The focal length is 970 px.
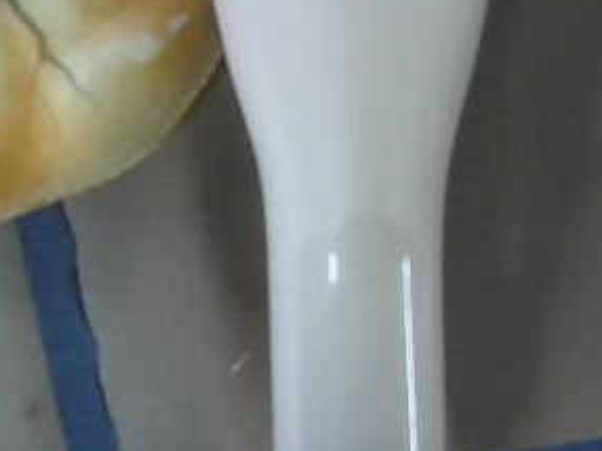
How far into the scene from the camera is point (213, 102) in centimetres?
16.9

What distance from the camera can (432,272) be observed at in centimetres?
11.6

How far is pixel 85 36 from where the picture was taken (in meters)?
0.138

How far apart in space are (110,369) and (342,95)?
87 millimetres

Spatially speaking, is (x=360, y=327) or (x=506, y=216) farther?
(x=506, y=216)

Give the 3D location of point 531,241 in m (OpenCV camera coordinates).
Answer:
(0.042, 0.003, 0.177)

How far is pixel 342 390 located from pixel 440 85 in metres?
0.038

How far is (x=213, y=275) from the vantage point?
0.175m

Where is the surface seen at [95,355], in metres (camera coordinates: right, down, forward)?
(-0.038, 0.024, 0.177)

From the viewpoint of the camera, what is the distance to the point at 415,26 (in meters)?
0.111

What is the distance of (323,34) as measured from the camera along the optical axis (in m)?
0.111

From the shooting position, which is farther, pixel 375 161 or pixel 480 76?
pixel 480 76

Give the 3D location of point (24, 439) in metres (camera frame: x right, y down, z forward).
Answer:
(-0.051, 0.040, 0.180)

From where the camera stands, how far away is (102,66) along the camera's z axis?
14.0 cm

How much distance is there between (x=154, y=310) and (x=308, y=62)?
7.7cm

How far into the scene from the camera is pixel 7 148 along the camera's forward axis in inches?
5.63

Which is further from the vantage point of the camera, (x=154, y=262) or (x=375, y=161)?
(x=154, y=262)

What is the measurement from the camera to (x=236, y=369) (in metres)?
0.179

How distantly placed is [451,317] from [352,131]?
7.6 centimetres
